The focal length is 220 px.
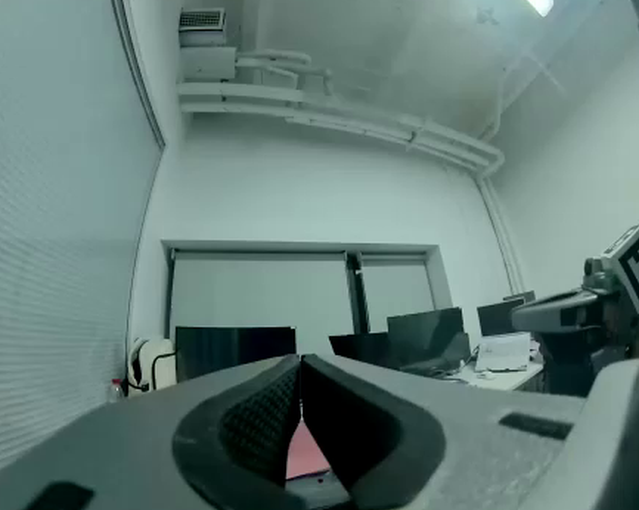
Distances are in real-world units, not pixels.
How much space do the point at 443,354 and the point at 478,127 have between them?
9.981ft

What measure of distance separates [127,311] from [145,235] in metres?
0.440

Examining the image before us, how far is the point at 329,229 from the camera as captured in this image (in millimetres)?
1652

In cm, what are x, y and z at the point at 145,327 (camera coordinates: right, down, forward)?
(-95.0, 41.8, 98.9)

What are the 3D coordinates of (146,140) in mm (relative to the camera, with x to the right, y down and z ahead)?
(-982, -663, 970)

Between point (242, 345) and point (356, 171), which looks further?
point (356, 171)

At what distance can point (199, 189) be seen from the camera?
57.60 inches

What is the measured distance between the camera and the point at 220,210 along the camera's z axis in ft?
4.776

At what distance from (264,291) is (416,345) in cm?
107.0

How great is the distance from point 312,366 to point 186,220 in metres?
1.575

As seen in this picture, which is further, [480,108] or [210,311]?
[480,108]

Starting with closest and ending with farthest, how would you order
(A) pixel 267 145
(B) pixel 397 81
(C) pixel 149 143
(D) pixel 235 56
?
(C) pixel 149 143, (D) pixel 235 56, (A) pixel 267 145, (B) pixel 397 81

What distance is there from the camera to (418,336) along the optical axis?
134.5 cm

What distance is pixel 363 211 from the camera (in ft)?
5.937

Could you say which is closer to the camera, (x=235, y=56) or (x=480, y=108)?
(x=235, y=56)

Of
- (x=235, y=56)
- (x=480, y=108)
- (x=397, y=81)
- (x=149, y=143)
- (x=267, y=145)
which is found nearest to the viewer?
(x=149, y=143)

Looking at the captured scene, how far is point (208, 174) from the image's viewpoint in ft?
5.008

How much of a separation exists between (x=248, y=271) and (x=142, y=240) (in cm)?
72.3

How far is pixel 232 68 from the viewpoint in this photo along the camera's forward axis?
4.378 feet

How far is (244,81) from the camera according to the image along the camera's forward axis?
155.8 centimetres

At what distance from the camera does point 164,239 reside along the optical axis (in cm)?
126.3

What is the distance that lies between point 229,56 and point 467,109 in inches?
112.75

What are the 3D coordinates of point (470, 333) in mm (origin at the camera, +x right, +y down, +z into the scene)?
(1303, 680, 1714)
